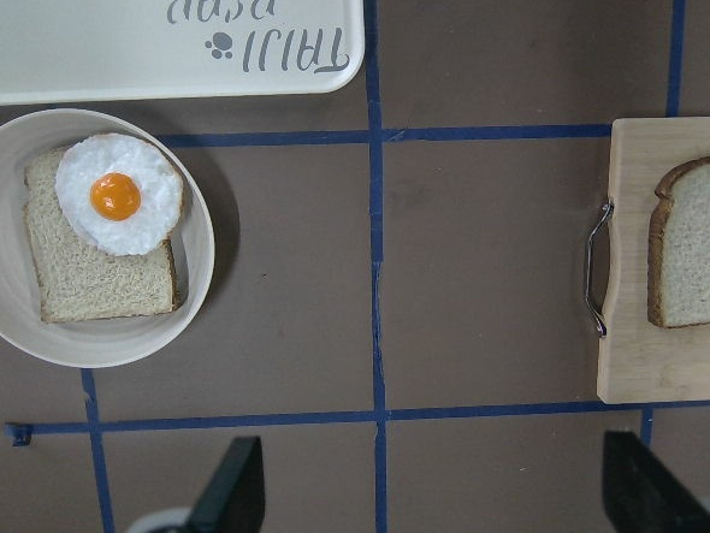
The gap from the gripper tips to the plate located at (111, 341) is around 38 centimeters.
